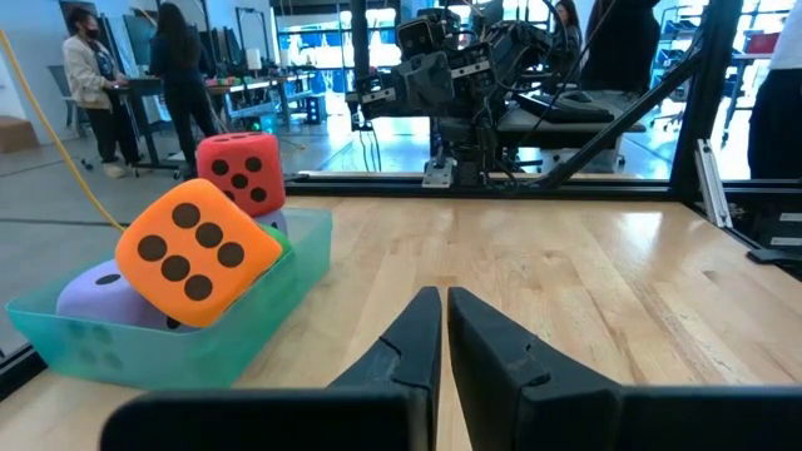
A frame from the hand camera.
**Before I do anything, I need to know how wide the orange die at (196, 249) is.
(a) 7.3 inches
(b) 10.8 inches
(c) 4.9 inches
(d) 3.3 inches**
d

